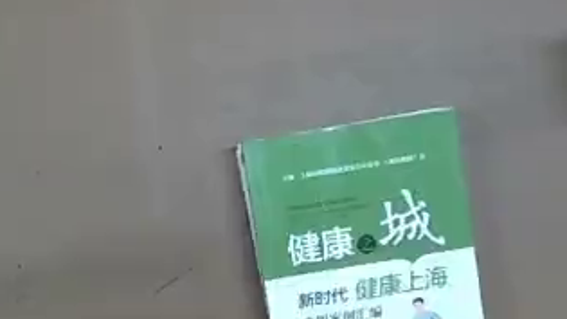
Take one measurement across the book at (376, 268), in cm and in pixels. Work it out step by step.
Real size ≈ 17.3 cm
Edge pixels: (262, 286), (474, 254)
Apparent size = √((474 − 262)² + (286 − 254)²) = 214 px
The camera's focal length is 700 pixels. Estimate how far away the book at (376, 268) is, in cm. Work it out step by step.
Distance = focal length × real size ÷ apparent size = 700 × 17.3 ÷ 214 = 56.6 cm
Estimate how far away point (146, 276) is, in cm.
59.6
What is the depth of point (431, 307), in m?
0.562
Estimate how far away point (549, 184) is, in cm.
60.7
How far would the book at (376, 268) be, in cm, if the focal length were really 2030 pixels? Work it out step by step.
Distance = focal length × real size ÷ apparent size = 2030 × 17.3 ÷ 214 = 164.1 cm
